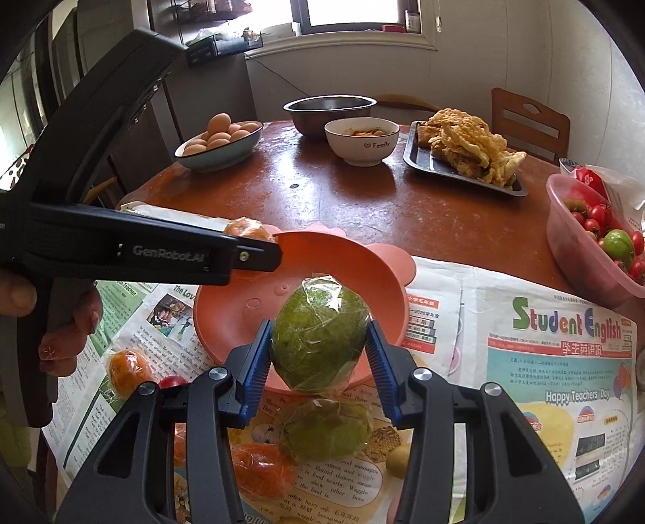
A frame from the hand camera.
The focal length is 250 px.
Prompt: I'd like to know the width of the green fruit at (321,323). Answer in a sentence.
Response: It's about 40 mm across.

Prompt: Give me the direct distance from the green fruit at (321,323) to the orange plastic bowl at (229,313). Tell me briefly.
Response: approx 116 mm

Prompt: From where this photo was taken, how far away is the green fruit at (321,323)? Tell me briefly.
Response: 97 mm or so.

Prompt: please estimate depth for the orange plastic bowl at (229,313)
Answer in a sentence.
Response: It's roughly 186 mm from the lens.

